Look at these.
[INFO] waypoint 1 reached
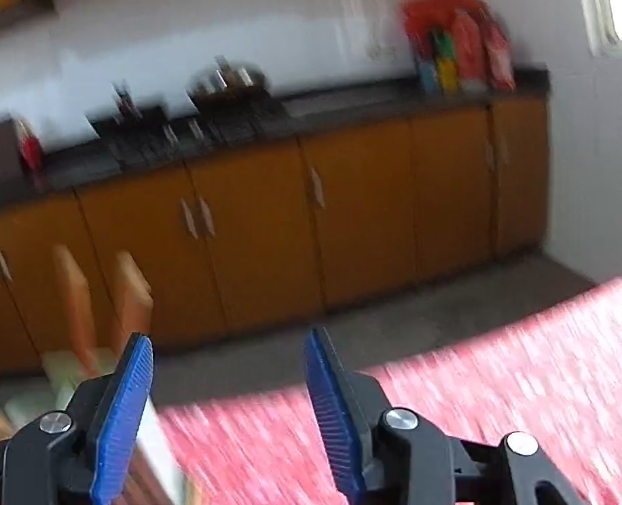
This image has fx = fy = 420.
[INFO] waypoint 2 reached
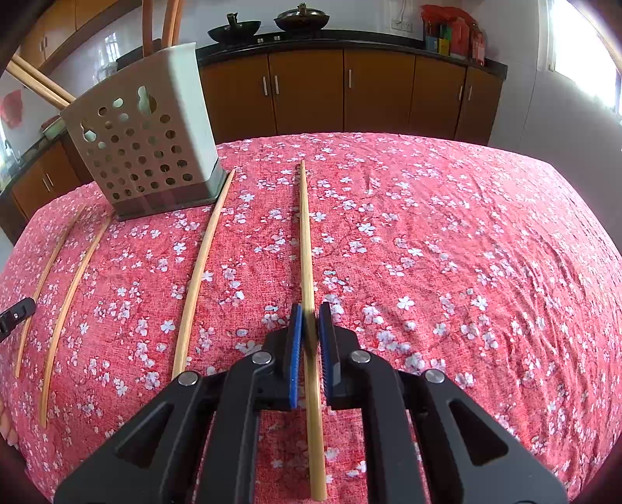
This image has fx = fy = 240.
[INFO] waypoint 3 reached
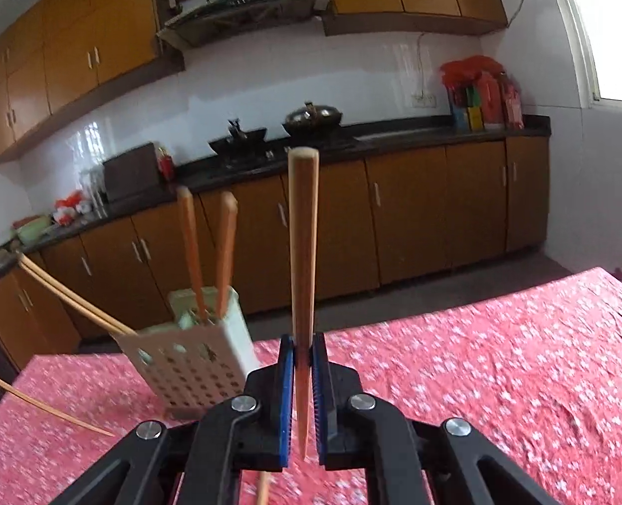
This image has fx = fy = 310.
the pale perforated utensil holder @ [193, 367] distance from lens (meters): 0.27
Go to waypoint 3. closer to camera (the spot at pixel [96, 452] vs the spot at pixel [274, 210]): spot at pixel [96, 452]
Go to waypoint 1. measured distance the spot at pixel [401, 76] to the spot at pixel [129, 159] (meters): 1.38
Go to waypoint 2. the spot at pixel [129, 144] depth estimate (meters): 0.14
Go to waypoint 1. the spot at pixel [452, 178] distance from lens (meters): 1.56
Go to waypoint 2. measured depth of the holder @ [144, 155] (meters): 0.15
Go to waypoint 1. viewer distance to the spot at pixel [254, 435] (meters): 0.39
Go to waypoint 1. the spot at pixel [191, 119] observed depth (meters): 1.56
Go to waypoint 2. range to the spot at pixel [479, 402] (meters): 0.09
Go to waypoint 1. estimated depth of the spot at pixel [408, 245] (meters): 1.62
